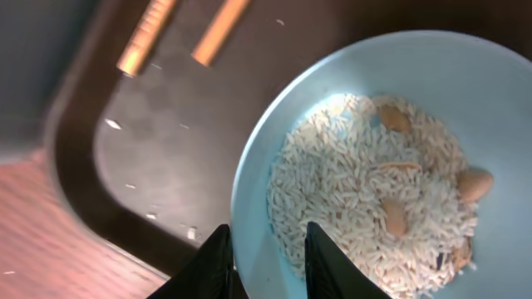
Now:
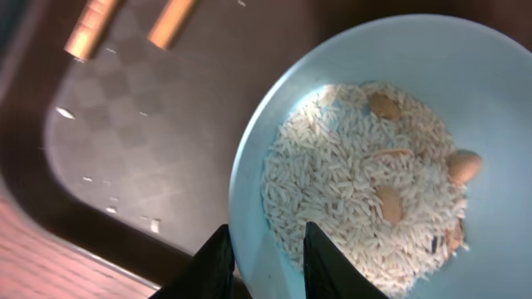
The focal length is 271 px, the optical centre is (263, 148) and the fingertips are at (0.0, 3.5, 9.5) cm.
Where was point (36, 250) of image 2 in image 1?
[82, 250]
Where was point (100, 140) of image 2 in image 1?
[144, 150]
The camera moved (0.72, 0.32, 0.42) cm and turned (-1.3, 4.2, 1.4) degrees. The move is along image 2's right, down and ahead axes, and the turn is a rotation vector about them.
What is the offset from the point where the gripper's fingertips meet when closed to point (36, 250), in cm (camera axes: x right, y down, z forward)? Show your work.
Match in image 1: (82, 250)
Lens distortion: small
Corrected for the turn = (82, 250) rotated by (1.3, -4.2, -1.4) degrees = (56, 253)
Shift in x = 56 - 36 = 20 px
Pixels from centre = 56 - 263 = -207 px
Depth = (focal length · move right - pixels from centre · move ahead) / shift = (271 · 0.72 - (-207) · 0.42) / 20 = (195.12 - (-86.94)) / 20 = 282.06 / 20 = 14.1 cm
Right of the camera ≈ -12.0 cm
Down from the camera ≈ 5.4 cm
From the fingertips = (right, down, depth) - fingertips = (-12.0, 5.4, 14.1) - (0.0, 3.5, 9.5) = (-12.0, 1.9, 4.6) cm
Is that point where the fingertips would close? no
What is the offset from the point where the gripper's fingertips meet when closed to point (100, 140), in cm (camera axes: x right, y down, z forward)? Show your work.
Match in image 1: (144, 150)
Lens distortion: small
Corrected for the turn = (144, 150) rotated by (1.3, -4.2, -1.4) degrees = (119, 147)
Shift in x = 119 - 100 = 19 px
Pixels from centre = 119 - 263 = -144 px
Depth = (focal length · move right - pixels from centre · move ahead) / shift = (271 · 0.72 - (-144) · 0.42) / 19 = (195.12 - (-60.48)) / 19 = 255.6 / 19 = 13.5 cm
Right of the camera = (x - centre x) · depth / focal length = (100 - 263) · 13.5 / 271 = -8.1 cm
Down from the camera = (y - centre y) · depth / focal length = (140 - 148) · 13.5 / 271 = -0.4 cm
From the fingertips = (right, down, depth) - fingertips = (-8.1, -0.4, 13.5) - (0.0, 3.5, 9.5) = (-8.1, -3.9, 4.0) cm
Is that point where the fingertips would close? no
